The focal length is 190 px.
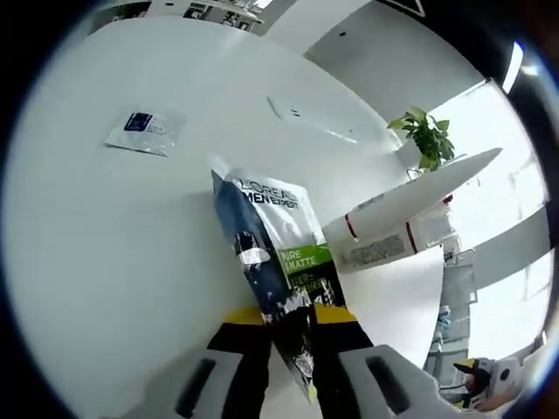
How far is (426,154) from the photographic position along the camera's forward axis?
0.684 meters

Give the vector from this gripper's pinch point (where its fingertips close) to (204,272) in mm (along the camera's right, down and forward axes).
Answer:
(-51, -17, -17)

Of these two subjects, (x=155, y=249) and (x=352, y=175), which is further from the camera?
(x=352, y=175)

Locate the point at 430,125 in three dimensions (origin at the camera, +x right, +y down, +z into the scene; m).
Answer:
(0.735, -0.497, 0.646)

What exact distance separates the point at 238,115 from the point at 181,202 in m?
0.127

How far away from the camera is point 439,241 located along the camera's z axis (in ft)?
0.360

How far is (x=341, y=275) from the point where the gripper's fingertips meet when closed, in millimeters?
81

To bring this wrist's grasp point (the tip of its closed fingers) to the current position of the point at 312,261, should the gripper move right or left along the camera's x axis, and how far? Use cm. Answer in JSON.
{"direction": "right", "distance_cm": 2.2}

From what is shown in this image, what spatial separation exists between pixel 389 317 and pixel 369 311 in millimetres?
62

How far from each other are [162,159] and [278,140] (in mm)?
133

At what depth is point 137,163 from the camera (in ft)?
0.323

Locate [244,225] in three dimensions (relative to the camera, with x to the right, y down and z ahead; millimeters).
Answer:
(-25, 3, 103)

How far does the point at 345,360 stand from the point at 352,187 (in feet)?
0.842

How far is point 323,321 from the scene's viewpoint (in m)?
0.083

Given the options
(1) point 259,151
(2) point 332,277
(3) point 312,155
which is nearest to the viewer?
(2) point 332,277

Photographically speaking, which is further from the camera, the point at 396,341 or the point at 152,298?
the point at 396,341

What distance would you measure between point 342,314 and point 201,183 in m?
0.130

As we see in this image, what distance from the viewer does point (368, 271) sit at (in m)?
0.216

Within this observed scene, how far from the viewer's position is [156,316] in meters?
0.078

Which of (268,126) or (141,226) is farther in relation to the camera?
(268,126)

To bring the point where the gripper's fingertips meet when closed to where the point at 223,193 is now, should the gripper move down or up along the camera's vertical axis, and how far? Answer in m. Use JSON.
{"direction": "up", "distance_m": 0.067}

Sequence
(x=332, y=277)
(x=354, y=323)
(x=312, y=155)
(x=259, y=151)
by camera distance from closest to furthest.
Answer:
(x=354, y=323) → (x=332, y=277) → (x=259, y=151) → (x=312, y=155)

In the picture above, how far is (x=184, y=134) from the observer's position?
0.131 meters

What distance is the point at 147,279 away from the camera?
8.3 cm

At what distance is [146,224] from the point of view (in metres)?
0.093

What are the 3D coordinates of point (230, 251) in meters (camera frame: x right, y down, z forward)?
(-0.040, 0.021, 0.122)

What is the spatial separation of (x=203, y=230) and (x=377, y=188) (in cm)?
34.7
